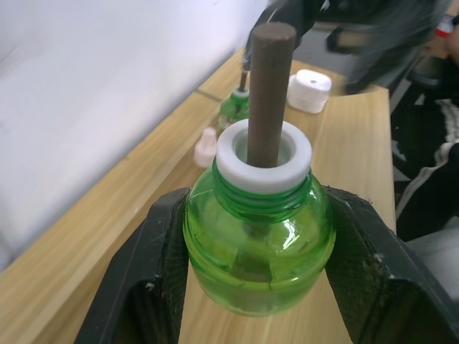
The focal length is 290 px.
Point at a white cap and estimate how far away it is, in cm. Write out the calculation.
Position in the image: (206, 147)
Edges: (198, 165), (214, 129)
Apparent size = sqrt((214 - 198)^2 + (165 - 129)^2) = 39 px
Real size ≈ 4.3 cm
Distance = focal length * real size / apparent size = 290 * 4.3 / 39 = 32.0 cm
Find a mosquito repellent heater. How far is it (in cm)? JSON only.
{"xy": [308, 89], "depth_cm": 39.5}
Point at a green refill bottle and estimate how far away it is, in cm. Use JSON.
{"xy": [258, 247], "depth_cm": 6.8}
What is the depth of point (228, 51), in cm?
53.2
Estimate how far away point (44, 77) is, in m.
0.191
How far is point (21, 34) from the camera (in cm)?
16.8
